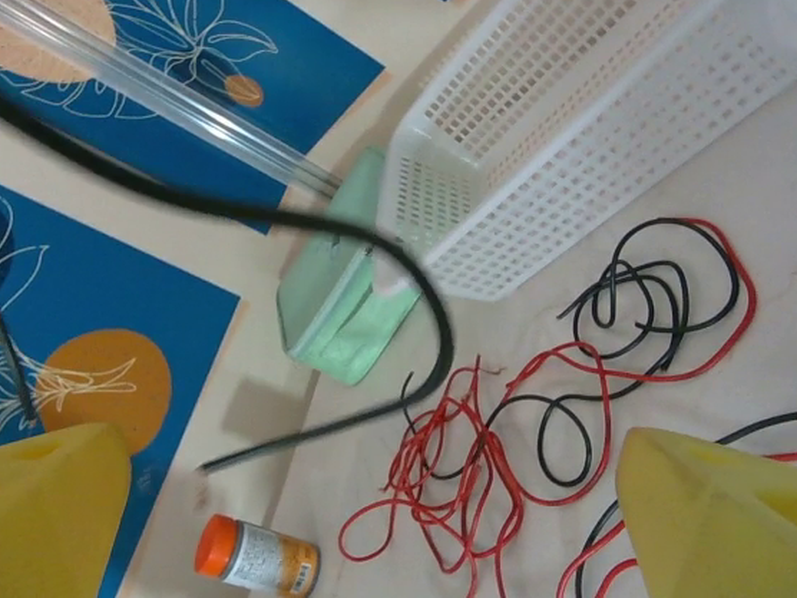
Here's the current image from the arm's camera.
jaw tips to the white perforated plastic basket at <509, 188> forward along the gripper's axis - 26.4 centimeters.
lateral correction for the white perforated plastic basket at <509, 188> - Right.
